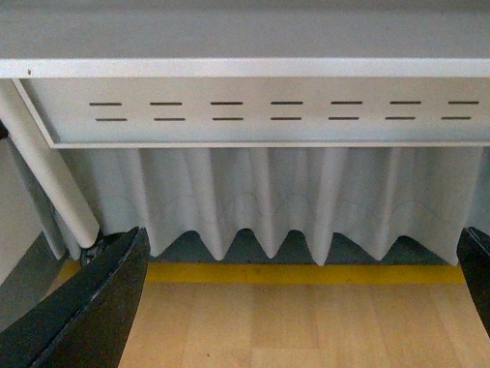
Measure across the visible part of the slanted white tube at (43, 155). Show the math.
Real size ≈ 4.3 cm
Edge pixels: (28, 165), (54, 149)
Apparent size = √((54 − 28)² + (165 − 149)²) = 31 px
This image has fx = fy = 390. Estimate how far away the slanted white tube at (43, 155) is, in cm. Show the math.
Distance = focal length × real size / apparent size = 390 × 4.3 / 31 = 54.1 cm
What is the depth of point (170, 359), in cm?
64.9
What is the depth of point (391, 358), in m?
0.650
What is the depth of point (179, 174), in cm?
73.8
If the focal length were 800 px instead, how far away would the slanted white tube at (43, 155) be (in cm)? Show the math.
Distance = focal length × real size / apparent size = 800 × 4.3 / 31 = 111.0 cm
